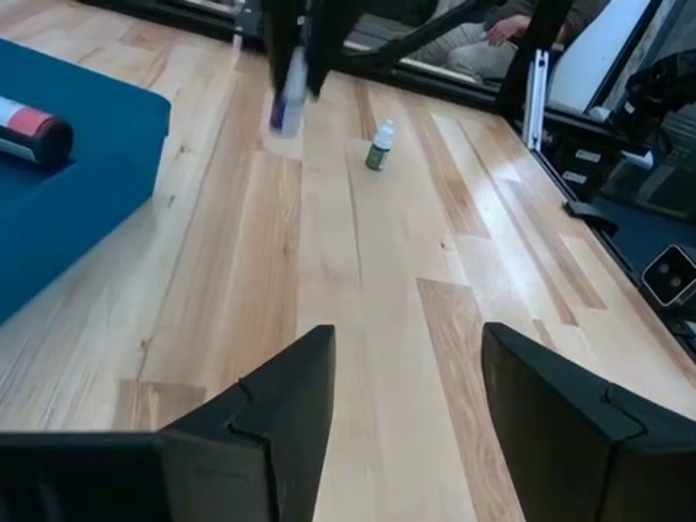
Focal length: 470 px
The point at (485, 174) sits 53.8 cm from the camera.
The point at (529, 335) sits 33.5 cm from the camera.
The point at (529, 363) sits 8.0 cm from the camera.
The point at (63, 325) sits 24.2 cm from the camera.
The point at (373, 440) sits 23.8 cm from the camera.
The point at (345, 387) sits 25.8 cm from the camera.
